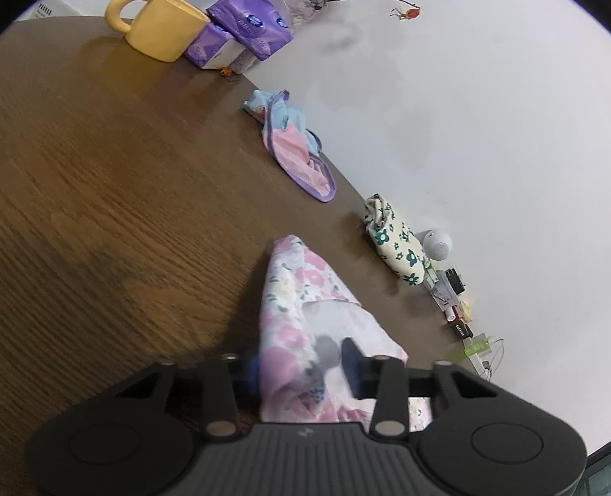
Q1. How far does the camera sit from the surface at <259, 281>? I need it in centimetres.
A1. 20.5

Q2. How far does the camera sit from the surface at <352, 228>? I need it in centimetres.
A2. 47.1

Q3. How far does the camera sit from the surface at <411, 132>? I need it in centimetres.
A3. 61.2

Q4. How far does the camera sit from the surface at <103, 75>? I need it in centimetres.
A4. 18.1

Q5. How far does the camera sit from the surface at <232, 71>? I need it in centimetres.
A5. 49.2

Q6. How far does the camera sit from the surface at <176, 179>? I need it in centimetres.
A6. 19.4

